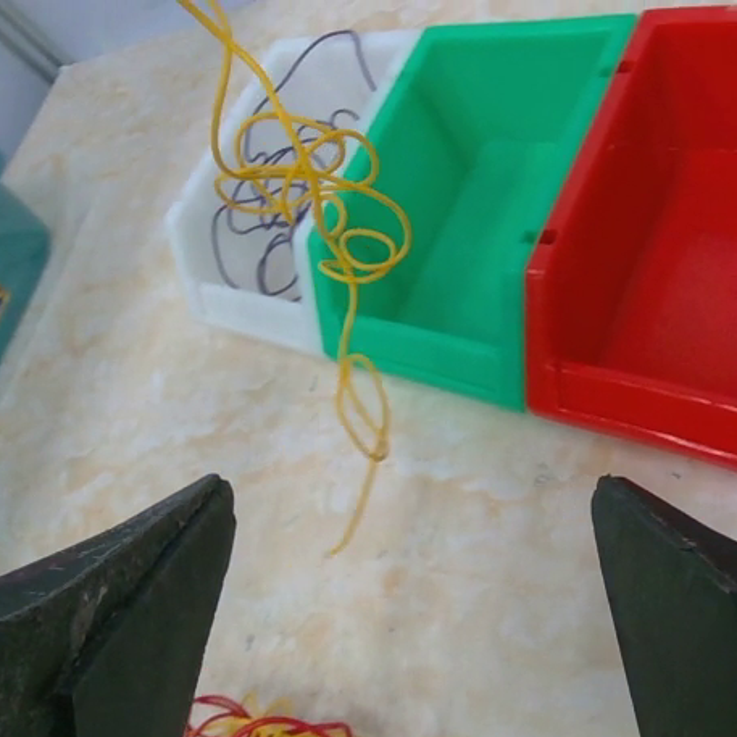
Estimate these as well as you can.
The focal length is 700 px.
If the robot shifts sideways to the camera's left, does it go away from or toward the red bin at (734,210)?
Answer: away from
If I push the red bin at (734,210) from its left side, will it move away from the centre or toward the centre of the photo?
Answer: away from the centre
